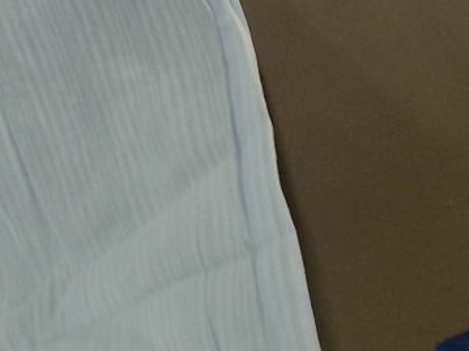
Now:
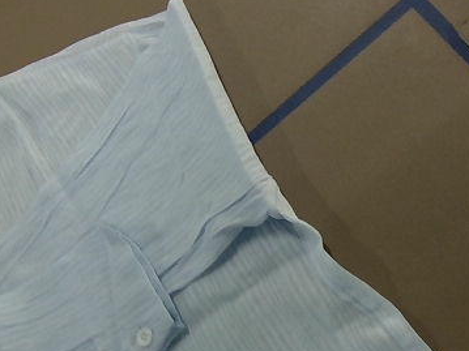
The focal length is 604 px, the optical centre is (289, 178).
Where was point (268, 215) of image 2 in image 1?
out of view
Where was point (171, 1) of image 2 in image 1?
out of view
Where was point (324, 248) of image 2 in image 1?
out of view
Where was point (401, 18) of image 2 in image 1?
out of view
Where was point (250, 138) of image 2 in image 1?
out of view
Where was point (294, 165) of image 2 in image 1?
out of view
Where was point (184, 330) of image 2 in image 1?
out of view
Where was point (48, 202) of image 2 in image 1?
out of view
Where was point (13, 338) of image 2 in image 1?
out of view
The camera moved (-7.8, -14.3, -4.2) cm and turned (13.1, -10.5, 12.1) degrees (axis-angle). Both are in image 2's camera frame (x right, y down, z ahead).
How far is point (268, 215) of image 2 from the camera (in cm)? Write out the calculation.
Same point in image 1: out of view, so can't triangulate
Depth ≈ 39.7 cm
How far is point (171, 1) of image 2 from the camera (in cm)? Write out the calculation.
Same point in image 1: out of view, so can't triangulate
Depth ≈ 46.3 cm
